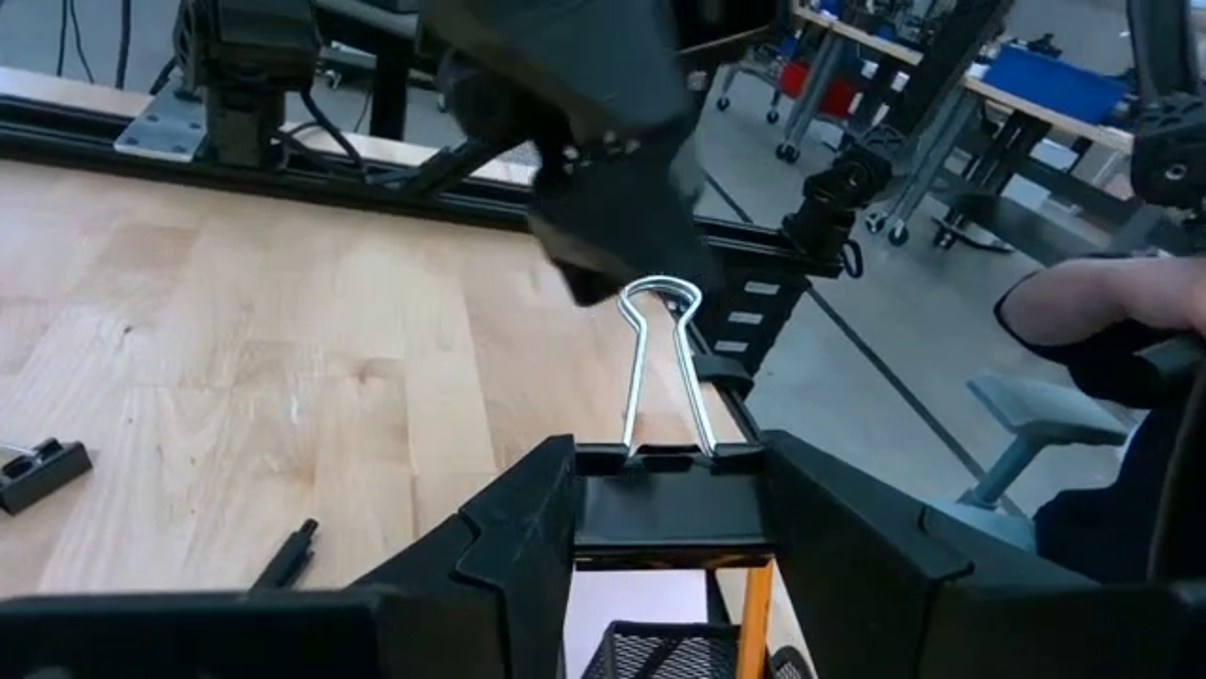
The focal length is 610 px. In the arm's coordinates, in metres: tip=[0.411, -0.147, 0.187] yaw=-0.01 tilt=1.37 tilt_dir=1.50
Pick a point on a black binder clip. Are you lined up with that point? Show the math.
Black binder clip: at (669, 498)
Going straight down, the gripper lands at: (664, 452)
Offset right in the picture ≈ -0.001 m
Offset up in the picture ≈ -0.013 m
Picture right, in the arm's axes = (cos(yaw), sin(yaw)) = (cos(-0.01), sin(-0.01)) = (1.000, -0.010)
Picture up, in the arm's axes = (-sin(yaw), cos(yaw)) = (0.010, 1.000)
Move = offset right × picture right + offset up × picture up = -0.001 × (1.000, -0.010) + (-0.013) × (0.010, 1.000) = (-0.001, -0.013) m
Goal = tip + move = (0.411, -0.147) + (-0.001, -0.013) = (0.410, -0.160) m
Length of the move = √((-0.001)² + (-0.013)²) = 0.013 m
Lined up (within 0.02 m)? 0.013 < 0.02, so yes
